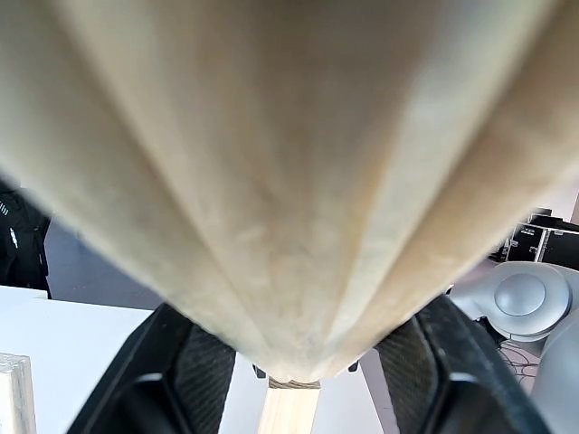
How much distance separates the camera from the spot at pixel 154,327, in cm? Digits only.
6.1
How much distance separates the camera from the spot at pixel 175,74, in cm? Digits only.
4.6
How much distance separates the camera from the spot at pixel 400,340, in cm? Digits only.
6.5
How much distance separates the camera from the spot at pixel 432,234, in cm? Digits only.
4.7
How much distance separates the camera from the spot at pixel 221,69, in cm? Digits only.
3.3
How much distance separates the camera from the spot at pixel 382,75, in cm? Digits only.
3.4
